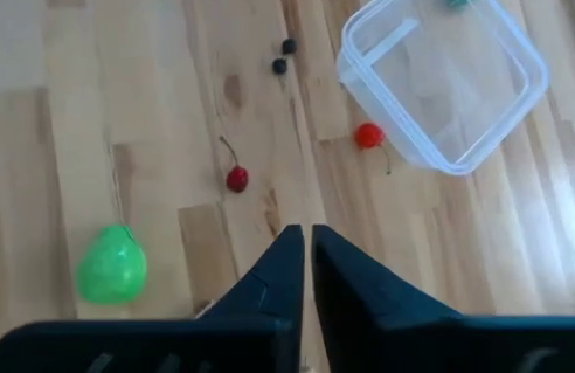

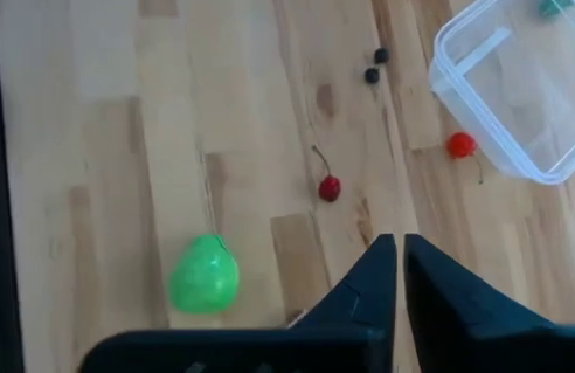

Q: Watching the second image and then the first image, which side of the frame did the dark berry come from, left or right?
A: right
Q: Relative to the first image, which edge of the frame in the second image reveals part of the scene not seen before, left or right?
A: left
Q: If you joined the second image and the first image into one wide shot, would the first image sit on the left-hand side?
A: no
